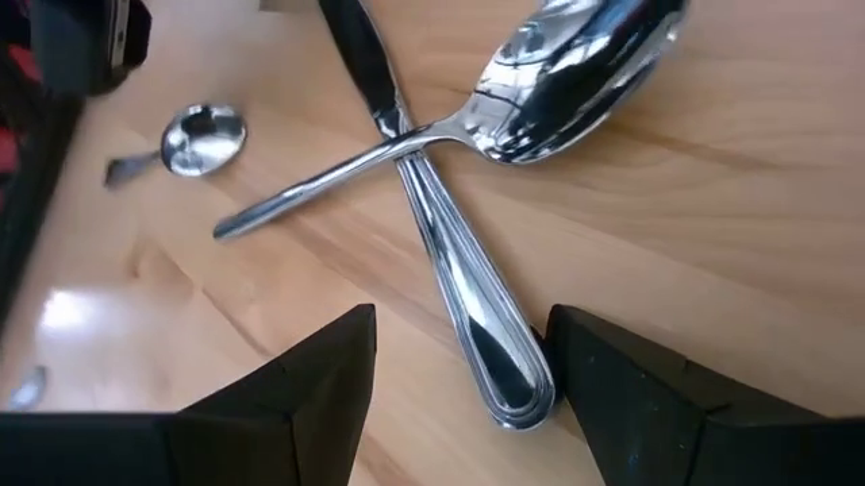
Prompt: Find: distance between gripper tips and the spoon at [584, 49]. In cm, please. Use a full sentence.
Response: Distance from the claw tips to the spoon at [584, 49] is estimated at 6.6 cm.

